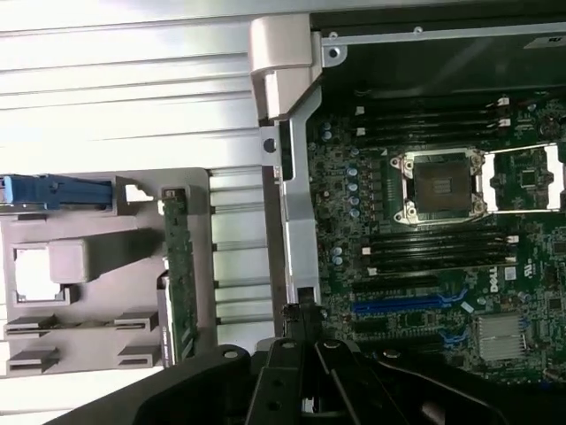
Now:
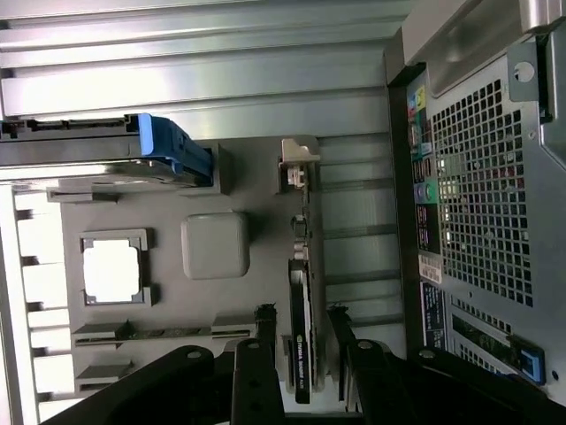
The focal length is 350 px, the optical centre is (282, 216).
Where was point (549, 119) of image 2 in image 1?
[290, 177]
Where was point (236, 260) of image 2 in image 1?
[82, 271]
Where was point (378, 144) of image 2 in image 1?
[257, 175]
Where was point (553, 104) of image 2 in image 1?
[292, 167]
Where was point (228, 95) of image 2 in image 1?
[137, 134]
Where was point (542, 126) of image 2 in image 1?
[284, 182]
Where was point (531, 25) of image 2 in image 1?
[271, 114]
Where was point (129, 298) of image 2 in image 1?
[53, 297]
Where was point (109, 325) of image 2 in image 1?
[37, 318]
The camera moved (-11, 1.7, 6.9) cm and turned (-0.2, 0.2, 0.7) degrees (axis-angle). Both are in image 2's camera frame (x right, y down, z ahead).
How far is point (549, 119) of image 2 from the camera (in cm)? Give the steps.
Match in image 1: (290, 177)
Lens distortion: small
Without the rotation = (290, 177) rotated by (0.2, -0.2, -0.7) degrees = (288, 176)
Parallax in x = 288 - 549 = -261 px
Pixels from centre = 288 - 282 = 6 px
Depth = (focal length * move right - pixels from centre * move ahead) / parallax = (350 * (-11) - 6 * 6.9) / (-261) = (-3850 - 41.4) / (-261) = -3891.4 / (-261) = 14.9 cm
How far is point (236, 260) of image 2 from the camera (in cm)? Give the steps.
Match in image 1: (82, 271)
Lens distortion: small
Without the rotation = (82, 271) rotated by (0.2, -0.2, -0.7) degrees = (81, 272)
Parallax in x = 81 - 236 = -155 px
Pixels from centre = 81 - 282 = -201 px
Depth = (focal length * move right - pixels from centre * move ahead) / parallax = (350 * (-11) - (-201) * 6.9) / (-155) = (-3850 - (-1386.9)) / (-155) = -2463.1 / (-155) = 15.9 cm
